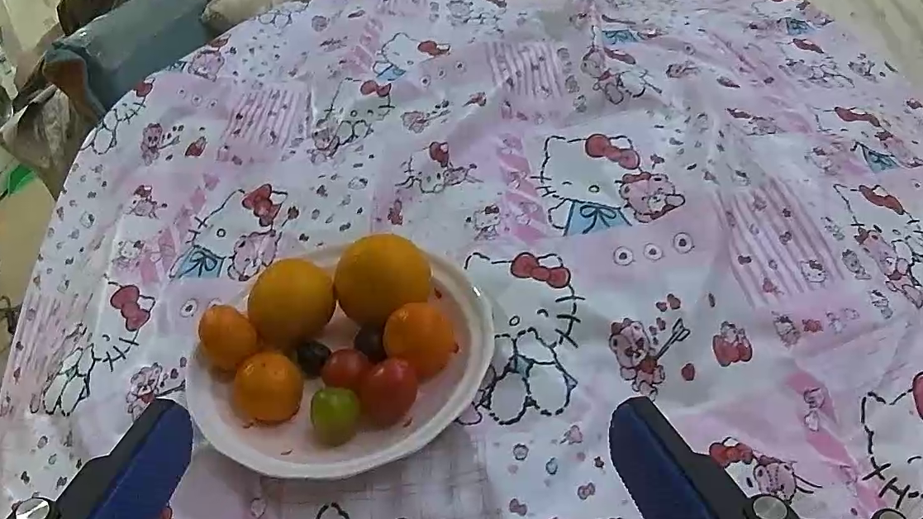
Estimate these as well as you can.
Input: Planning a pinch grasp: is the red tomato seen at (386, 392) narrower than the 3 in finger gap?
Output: Yep
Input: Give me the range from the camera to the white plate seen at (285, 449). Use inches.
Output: 10.8 in
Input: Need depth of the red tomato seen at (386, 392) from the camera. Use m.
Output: 0.275 m
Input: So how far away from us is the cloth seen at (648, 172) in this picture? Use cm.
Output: 38.2 cm
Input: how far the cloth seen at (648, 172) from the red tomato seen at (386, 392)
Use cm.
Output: 27.8 cm
